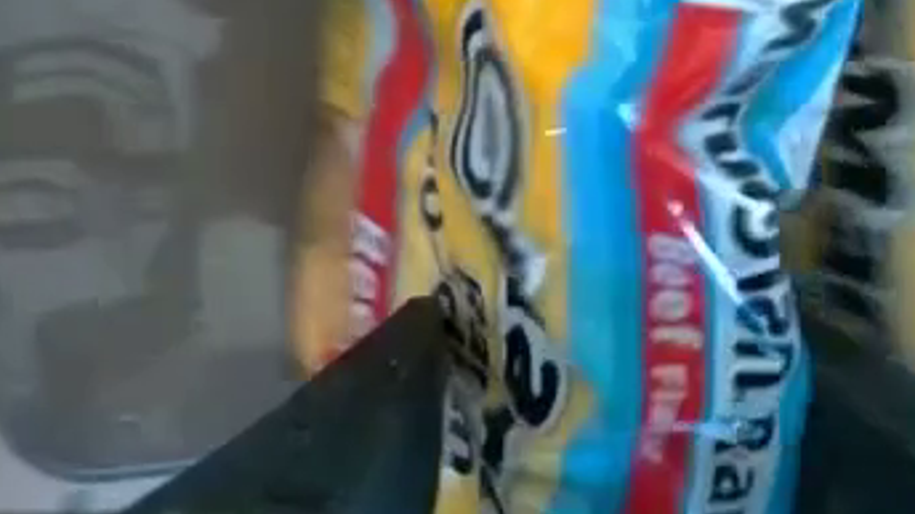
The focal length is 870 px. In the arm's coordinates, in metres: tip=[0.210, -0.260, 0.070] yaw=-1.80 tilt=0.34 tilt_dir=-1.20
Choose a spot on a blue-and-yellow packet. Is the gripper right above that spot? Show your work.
Blue-and-yellow packet: at (655, 227)
Where the gripper would land: (558, 347)
Error right in the image ≈ -0.006 m (measured in the arm's xy plane; from this camera angle, the point appears right of the landing spot)
Error up in the image ≈ 0.022 m
Image right, in the arm's axes = (cos(yaw), sin(yaw)) = (cos(-1.80), sin(-1.80)) = (-0.227, -0.974)
Image up, in the arm's axes = (-sin(yaw), cos(yaw)) = (0.974, -0.227)
Move = error right × image right + error up × image up = -0.006 × (-0.227, -0.974) + 0.022 × (0.974, -0.227) = (0.023, 0.001) m
Target = tip + move = (0.210, -0.260) + (0.023, 0.001) = (0.233, -0.259) m
Length of the move = √(0.023² + 0.001²) = 0.023 m
Lined up (within 0.02 m)? 0.023 ≥ 0.02, so no
